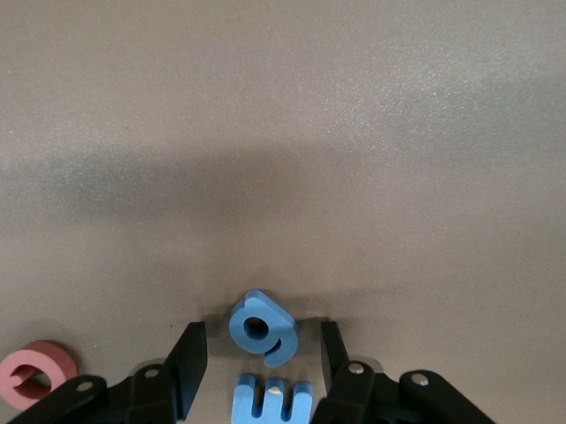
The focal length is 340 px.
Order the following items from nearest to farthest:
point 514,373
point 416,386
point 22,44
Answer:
1. point 416,386
2. point 22,44
3. point 514,373

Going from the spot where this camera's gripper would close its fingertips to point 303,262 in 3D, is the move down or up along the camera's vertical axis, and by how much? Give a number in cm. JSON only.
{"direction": "up", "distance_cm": 3.8}

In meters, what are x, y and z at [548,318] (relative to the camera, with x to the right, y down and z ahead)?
(0.119, 0.048, 0.154)

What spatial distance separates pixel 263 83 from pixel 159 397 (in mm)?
116

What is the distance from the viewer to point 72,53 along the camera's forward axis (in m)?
0.136

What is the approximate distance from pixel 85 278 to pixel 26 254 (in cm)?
2.8

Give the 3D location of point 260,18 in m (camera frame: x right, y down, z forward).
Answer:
(-0.010, -0.076, 0.132)

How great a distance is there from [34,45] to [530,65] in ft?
0.646

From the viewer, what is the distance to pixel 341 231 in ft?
0.484

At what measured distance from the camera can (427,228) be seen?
0.147 m

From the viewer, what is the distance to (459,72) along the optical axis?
0.441 feet

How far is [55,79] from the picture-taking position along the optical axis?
138 millimetres

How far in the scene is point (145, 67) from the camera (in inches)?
5.36

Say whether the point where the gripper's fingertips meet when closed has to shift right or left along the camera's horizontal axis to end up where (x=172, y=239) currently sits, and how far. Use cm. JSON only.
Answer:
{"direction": "left", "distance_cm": 3.9}

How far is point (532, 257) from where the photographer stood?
0.148m

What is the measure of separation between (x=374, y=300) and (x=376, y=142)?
0.228 feet

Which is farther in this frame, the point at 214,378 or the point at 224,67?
the point at 214,378

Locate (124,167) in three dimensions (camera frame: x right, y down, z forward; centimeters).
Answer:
(-6.8, -1.9, 14.4)

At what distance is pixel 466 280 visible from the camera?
0.151 m

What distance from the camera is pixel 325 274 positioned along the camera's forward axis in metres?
0.151

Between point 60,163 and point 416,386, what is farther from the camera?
point 60,163

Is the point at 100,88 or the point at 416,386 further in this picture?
the point at 100,88

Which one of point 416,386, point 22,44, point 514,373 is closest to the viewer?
point 416,386

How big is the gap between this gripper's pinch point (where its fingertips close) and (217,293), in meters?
0.032

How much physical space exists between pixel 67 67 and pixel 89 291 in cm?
9.7

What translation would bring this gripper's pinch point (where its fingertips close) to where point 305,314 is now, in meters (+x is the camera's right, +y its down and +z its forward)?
(0.020, -0.014, -0.009)

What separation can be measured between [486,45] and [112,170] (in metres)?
0.160
